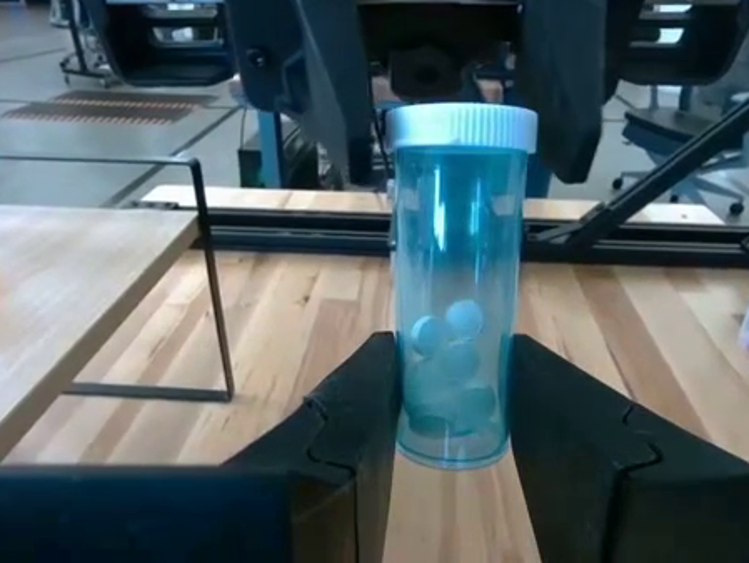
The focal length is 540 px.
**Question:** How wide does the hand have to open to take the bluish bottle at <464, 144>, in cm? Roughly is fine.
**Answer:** 2 cm

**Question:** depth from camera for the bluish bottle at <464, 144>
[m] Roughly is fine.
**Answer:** 0.09 m

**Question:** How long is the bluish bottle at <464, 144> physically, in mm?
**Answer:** 63 mm

